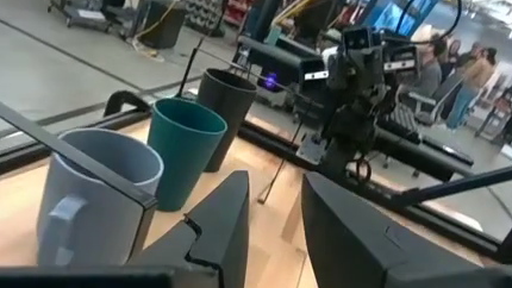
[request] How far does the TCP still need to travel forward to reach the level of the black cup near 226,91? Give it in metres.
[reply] 0.386 metres
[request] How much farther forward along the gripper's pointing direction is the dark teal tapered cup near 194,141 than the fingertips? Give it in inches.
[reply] 10.5 inches
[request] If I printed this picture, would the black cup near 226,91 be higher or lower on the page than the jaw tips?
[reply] Higher
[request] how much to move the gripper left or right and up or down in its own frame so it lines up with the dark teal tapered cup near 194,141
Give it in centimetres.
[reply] Left by 5.9 centimetres, then down by 9.9 centimetres
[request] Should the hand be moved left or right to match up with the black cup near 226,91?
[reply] Left
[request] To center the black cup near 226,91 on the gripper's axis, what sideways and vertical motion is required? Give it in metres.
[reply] Left by 0.031 metres, then down by 0.079 metres
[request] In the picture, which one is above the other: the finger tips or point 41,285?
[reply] The finger tips
